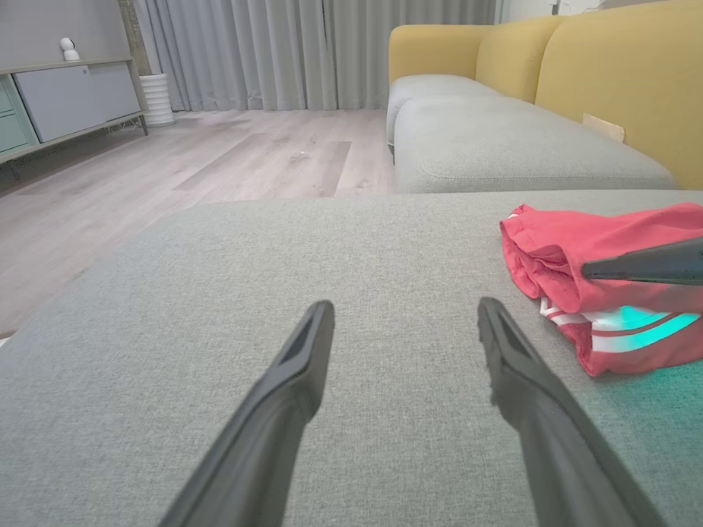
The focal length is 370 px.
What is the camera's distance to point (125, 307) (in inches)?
12.87

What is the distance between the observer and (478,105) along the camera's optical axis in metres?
1.20

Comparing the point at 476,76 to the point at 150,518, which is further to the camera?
the point at 476,76

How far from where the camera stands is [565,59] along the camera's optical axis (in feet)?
4.12

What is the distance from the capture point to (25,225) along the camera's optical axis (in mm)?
1506

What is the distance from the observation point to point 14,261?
1.25m

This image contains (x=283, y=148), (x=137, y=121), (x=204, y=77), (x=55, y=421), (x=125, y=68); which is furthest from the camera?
(x=204, y=77)

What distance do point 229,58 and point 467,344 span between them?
4071 mm

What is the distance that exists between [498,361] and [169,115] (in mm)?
3662

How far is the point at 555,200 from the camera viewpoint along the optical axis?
44.5 centimetres

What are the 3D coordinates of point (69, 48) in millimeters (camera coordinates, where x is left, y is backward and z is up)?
(1810, -2595, 1385)

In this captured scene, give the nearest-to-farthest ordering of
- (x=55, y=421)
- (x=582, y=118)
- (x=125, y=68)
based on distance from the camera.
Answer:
(x=55, y=421)
(x=582, y=118)
(x=125, y=68)

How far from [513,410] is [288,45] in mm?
4024

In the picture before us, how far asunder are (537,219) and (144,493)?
349mm

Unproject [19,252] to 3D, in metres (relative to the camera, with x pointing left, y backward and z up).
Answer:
(1.070, -1.307, 0.034)

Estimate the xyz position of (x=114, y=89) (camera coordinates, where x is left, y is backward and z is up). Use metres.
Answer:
(1.480, -2.526, 1.095)

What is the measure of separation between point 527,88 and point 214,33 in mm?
3060

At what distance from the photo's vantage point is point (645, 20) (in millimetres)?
850

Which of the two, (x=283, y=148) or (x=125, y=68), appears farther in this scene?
(x=125, y=68)

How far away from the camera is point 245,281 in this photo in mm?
335

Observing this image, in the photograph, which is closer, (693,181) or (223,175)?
(693,181)

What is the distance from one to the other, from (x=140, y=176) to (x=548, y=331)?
2148 mm

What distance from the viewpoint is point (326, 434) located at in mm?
206
